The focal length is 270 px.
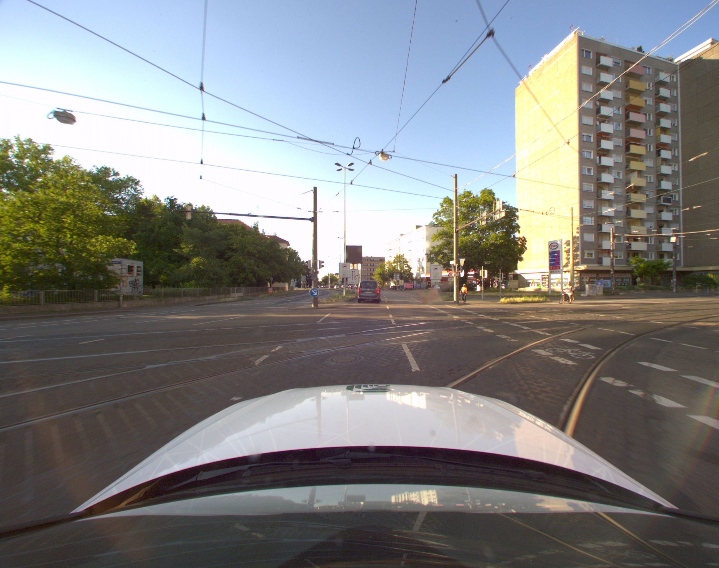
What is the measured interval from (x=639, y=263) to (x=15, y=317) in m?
67.5

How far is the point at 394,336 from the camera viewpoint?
26.9 ft

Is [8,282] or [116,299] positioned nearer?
[8,282]

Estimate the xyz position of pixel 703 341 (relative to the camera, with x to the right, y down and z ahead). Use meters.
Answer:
(9.18, 1.59, 7.28)

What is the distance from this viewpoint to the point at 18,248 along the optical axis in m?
16.3

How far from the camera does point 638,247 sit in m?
46.0

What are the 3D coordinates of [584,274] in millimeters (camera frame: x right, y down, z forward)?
(35893, -1325, 43830)

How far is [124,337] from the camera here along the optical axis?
8377 mm

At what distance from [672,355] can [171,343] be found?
1196 centimetres

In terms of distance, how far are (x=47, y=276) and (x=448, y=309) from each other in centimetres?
2526

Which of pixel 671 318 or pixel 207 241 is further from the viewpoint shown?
pixel 207 241

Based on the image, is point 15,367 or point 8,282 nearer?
point 15,367

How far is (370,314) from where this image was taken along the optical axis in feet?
46.9

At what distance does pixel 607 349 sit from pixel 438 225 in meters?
36.2

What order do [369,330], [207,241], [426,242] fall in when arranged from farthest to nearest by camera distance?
[426,242]
[207,241]
[369,330]

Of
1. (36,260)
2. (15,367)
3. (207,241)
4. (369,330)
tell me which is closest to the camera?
(15,367)

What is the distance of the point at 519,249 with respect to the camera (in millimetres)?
34812

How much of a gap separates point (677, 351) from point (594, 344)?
1509 mm

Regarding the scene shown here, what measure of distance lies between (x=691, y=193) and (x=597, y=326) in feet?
218

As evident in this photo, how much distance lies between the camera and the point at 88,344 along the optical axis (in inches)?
294

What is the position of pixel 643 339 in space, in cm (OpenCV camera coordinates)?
(791, 159, 764)

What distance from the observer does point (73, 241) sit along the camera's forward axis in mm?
18705

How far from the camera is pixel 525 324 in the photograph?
10634 mm
